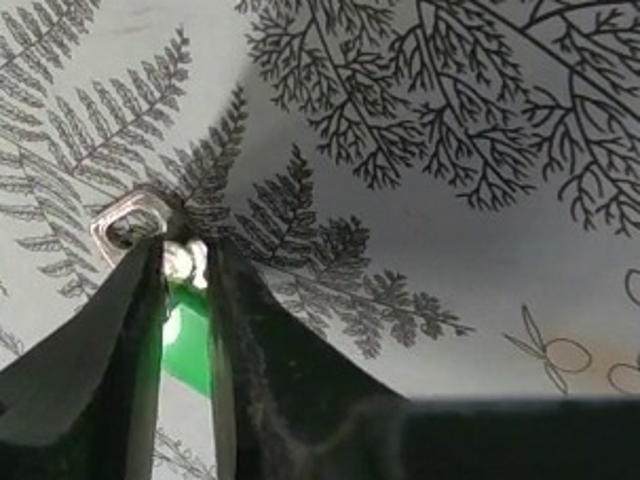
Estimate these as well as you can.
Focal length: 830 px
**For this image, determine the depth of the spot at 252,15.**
The camera depth at the spot at 252,15 is 117 mm.

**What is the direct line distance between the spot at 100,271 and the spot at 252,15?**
The spot at 100,271 and the spot at 252,15 sit about 75 mm from each other.

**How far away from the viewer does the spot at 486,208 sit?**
The range from the camera to the spot at 486,208 is 123 mm.

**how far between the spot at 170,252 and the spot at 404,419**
The 3D distance between the spot at 170,252 and the spot at 404,419 comes to 121 mm.

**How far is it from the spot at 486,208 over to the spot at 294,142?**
The direct distance between the spot at 486,208 and the spot at 294,142 works out to 30 mm.

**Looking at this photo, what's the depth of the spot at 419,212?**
The camera is separated from the spot at 419,212 by 128 mm.

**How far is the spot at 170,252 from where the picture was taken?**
The spot at 170,252 appears at a camera distance of 153 mm.

